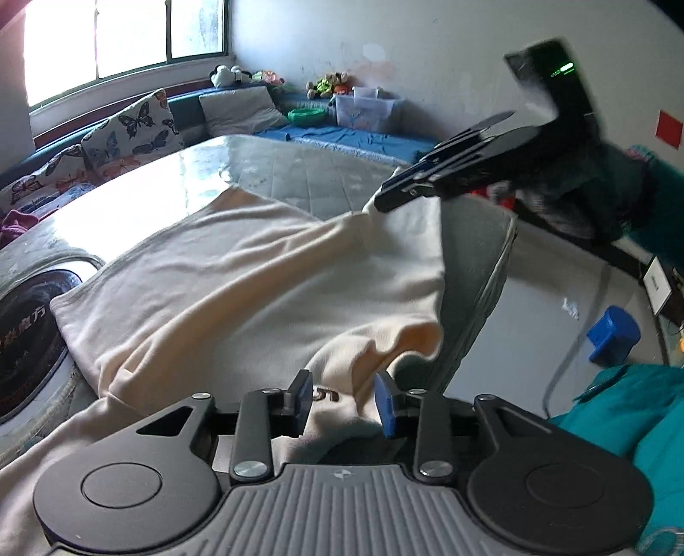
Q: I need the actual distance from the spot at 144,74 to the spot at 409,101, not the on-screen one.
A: Approx. 2.16 m.
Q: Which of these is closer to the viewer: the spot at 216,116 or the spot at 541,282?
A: The spot at 541,282.
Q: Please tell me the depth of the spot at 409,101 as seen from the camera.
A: Approx. 1.84 m.
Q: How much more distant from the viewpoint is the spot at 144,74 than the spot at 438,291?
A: Approx. 1.46 m.
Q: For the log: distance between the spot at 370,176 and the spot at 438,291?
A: Approx. 0.30 m.
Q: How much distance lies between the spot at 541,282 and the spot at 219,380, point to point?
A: Approx. 1.64 m.
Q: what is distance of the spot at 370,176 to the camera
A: Approx. 0.48 m.
